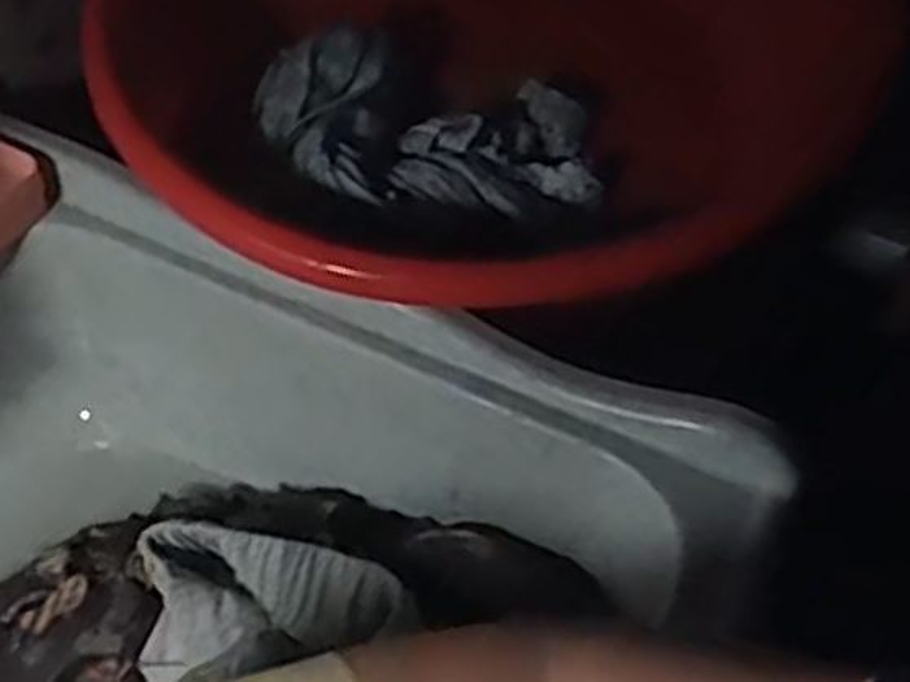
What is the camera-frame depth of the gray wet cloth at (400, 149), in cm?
81.0
